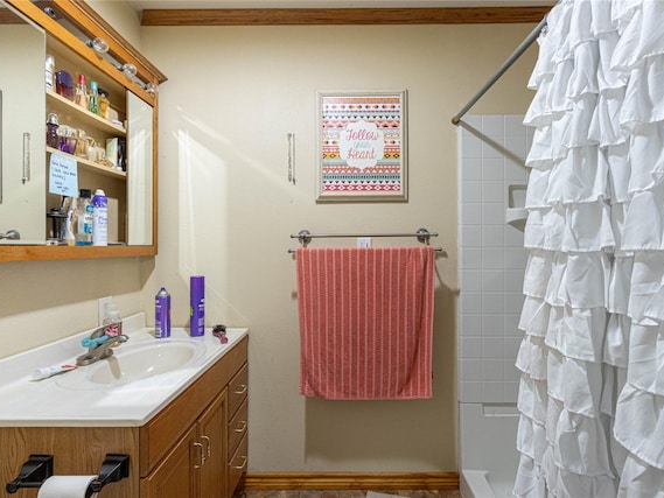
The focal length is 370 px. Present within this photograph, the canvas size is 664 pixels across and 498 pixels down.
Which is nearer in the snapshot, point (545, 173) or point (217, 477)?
point (545, 173)

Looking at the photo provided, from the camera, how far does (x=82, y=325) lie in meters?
1.54

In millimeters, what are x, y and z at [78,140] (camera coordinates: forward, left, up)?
(1431, 959, 412)

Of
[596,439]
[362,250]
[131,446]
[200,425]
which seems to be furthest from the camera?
[362,250]

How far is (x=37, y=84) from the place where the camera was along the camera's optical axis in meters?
1.24

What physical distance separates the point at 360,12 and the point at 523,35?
861 millimetres

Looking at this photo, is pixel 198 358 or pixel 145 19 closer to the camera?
pixel 198 358

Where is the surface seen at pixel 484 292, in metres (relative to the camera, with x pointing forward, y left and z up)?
(1.88, -0.80, -0.22)

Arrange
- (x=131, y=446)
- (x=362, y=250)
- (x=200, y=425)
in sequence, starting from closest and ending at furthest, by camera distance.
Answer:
(x=131, y=446), (x=200, y=425), (x=362, y=250)

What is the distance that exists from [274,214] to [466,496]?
5.56 feet

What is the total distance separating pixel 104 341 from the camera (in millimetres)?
1405

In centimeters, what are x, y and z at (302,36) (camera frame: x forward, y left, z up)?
(192, 15, 110)

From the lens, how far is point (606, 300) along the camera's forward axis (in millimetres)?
762

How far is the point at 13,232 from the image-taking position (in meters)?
1.15

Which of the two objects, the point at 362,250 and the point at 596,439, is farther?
the point at 362,250

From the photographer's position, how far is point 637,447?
25.5 inches

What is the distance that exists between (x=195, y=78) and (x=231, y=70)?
7.6 inches

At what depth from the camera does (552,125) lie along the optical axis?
93 cm

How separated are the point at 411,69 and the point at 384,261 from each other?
1018 mm

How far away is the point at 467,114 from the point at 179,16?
1578 mm

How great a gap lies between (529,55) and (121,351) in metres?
2.42

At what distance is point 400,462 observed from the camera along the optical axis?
1902 mm

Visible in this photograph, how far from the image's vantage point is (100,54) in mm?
1514
